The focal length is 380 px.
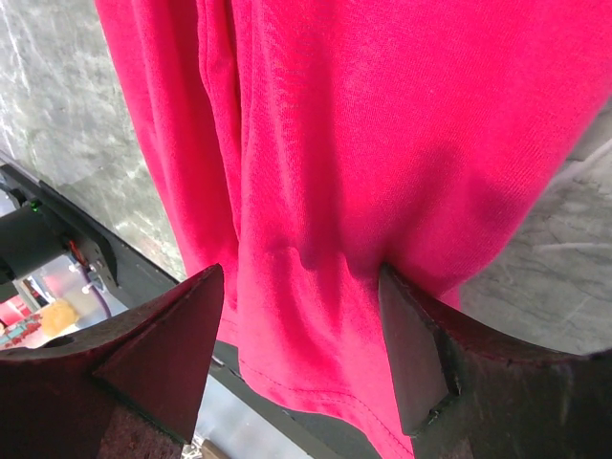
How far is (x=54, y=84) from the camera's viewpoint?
244 millimetres

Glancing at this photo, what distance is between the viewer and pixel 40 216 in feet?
1.247

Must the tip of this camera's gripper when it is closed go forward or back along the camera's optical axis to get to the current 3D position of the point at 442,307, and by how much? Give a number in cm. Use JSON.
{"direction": "back", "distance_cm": 5.0}

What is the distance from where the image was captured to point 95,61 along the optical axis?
19.7cm

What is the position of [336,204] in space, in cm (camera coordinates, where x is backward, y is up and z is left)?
(-13.6, 0.8, -0.8)

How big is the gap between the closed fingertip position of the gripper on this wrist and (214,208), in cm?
5.5

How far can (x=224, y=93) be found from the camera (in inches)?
5.40

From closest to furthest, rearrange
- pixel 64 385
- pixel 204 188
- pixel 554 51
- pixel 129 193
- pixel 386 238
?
pixel 64 385, pixel 554 51, pixel 386 238, pixel 204 188, pixel 129 193

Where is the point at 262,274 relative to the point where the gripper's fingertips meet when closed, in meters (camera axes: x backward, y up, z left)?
(-0.014, -0.002, 0.017)

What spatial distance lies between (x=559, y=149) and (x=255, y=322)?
0.147 m

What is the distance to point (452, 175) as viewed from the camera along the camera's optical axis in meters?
0.108

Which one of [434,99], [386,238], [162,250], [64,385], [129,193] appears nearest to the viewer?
[64,385]

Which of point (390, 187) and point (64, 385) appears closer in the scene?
point (64, 385)

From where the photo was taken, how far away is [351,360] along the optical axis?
17.9 centimetres

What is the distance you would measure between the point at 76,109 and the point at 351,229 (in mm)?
215

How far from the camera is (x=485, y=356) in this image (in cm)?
6.1

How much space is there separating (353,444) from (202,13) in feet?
0.869

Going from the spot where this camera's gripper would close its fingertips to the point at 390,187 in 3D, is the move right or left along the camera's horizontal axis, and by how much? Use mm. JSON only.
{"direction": "right", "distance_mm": 30}

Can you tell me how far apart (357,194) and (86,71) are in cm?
18.1

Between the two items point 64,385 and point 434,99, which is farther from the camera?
point 434,99

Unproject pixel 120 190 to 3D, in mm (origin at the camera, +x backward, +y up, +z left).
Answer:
(-273, 27, 142)

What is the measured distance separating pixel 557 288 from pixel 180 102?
0.481 ft

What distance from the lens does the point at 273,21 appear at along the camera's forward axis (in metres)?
0.102

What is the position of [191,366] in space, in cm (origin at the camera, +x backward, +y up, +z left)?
(-11.0, -4.1, 3.6)

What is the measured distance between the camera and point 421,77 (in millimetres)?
98

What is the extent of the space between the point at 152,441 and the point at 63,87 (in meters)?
0.239

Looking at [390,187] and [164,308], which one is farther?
[390,187]
